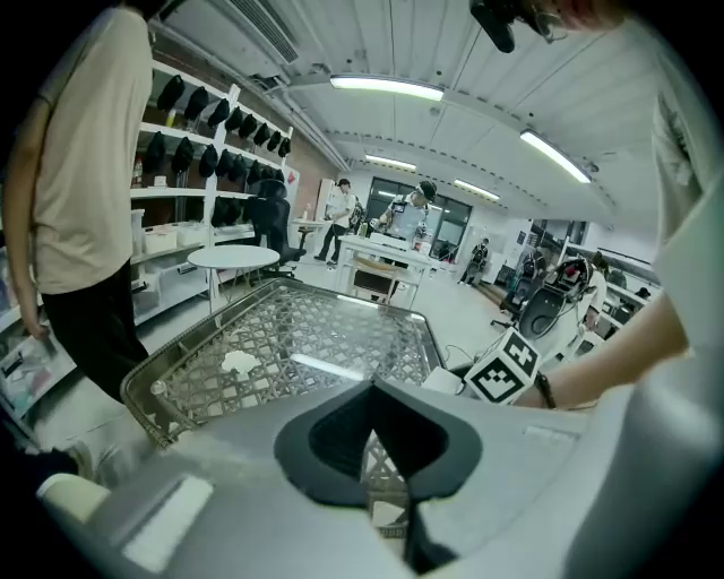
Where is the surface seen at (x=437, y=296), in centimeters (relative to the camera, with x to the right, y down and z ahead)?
(131.5, 1.3, 301.5)

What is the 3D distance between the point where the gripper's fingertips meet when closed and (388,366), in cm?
30.4

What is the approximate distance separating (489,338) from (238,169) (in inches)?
135.79

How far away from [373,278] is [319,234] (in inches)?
111.37

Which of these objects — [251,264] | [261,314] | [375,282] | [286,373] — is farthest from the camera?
[375,282]

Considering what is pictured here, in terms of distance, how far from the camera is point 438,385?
11.68 inches

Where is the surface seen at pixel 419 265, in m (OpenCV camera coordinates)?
(0.407, -0.238, 1.264)

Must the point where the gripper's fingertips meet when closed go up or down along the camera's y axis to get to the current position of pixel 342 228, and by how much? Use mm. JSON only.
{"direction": "up", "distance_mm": 1290}

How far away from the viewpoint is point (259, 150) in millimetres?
1488

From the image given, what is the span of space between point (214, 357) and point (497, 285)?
606.1cm

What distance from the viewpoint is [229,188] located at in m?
1.261

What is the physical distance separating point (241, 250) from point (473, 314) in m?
3.182

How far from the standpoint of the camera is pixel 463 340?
72.86 inches

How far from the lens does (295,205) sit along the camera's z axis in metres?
3.096

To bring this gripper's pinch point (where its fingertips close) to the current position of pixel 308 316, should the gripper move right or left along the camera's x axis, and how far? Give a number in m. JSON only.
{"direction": "left", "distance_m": 0.180}

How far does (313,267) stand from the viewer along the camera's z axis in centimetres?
286.6

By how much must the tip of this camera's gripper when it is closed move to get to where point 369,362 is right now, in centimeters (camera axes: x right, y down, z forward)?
(0.0, 10.3, 27.8)

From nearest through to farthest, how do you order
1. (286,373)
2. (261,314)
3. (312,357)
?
(286,373)
(312,357)
(261,314)

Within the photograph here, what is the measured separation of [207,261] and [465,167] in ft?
13.897

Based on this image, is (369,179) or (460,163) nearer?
(460,163)

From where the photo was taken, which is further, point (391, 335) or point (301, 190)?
point (301, 190)

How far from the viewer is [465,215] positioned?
13.503 feet

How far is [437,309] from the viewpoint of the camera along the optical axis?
2.512 metres

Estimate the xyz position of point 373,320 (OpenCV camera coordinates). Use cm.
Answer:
(2.6, 8.0, 55.1)

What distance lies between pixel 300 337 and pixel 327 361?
0.099 m

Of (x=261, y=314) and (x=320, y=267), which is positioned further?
(x=320, y=267)

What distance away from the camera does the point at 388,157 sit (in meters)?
3.315
